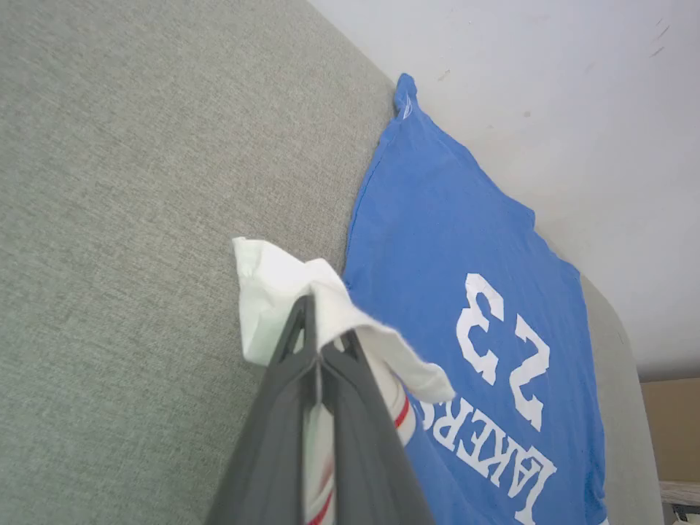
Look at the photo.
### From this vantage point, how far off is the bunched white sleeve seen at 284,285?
151 mm.

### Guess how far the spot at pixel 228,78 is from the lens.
228 mm.

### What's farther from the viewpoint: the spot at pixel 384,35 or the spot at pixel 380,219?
The spot at pixel 384,35.

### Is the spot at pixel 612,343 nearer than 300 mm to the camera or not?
No.

